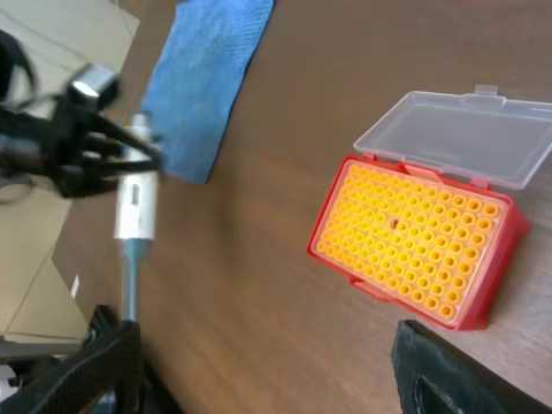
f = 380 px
Estimate how far from the lens the pipette at (137, 215) is. [inches] Just the number.
13.6
Could you estimate how far the box at (420, 240) is from the camera? [inches] Just the number.
9.4
Give an estimate of the distance between the box at (420, 240) and the pipette at (137, 215). [inches] Just the number.
9.6
